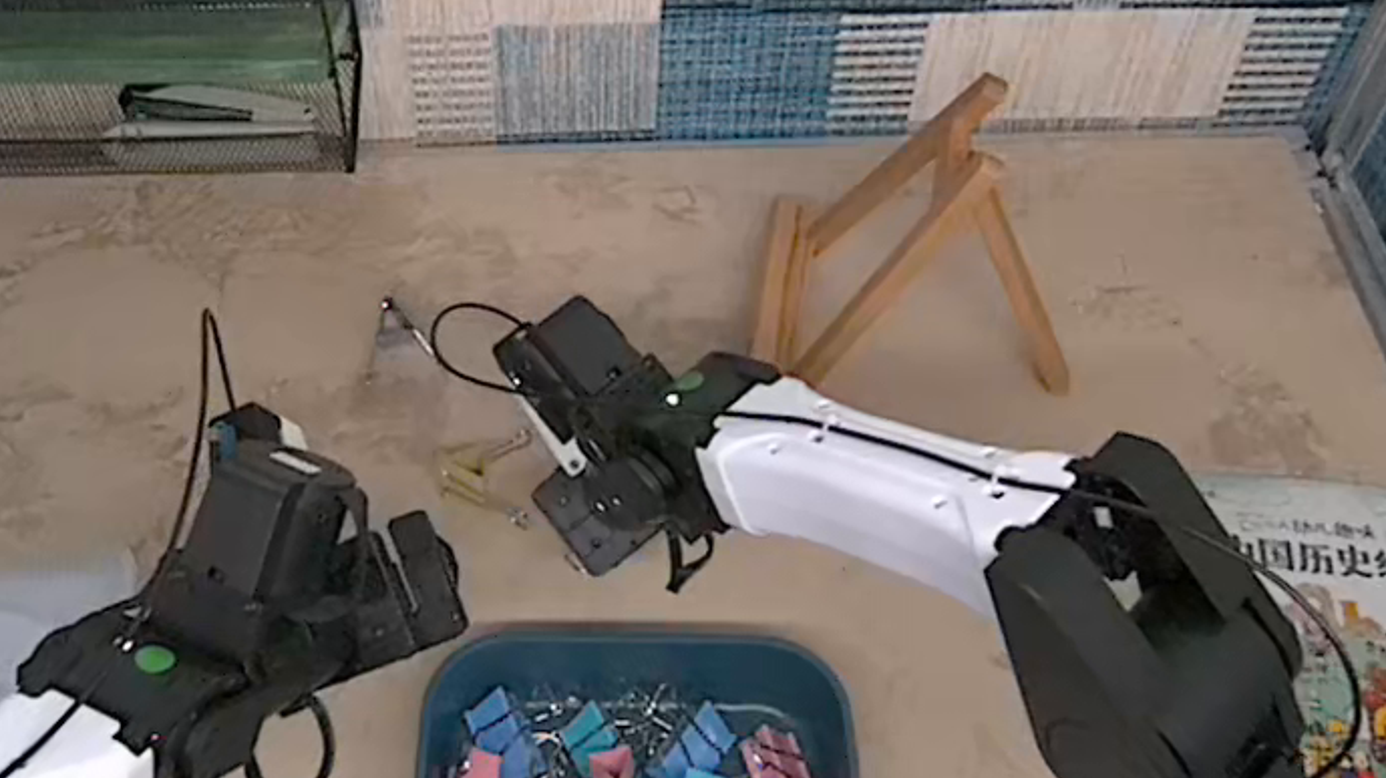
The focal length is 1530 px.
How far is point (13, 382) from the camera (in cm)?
109.1
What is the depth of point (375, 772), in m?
0.900
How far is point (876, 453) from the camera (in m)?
0.650
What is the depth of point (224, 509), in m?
0.644
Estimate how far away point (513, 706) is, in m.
0.907
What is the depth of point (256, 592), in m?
0.641
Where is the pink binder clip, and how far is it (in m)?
(775, 754), 0.882 m
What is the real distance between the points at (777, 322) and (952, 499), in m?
0.450
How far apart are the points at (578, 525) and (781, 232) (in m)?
0.305
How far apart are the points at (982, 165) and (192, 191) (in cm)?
62.5
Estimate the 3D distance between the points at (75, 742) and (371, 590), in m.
0.215
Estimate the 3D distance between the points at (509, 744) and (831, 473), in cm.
33.4
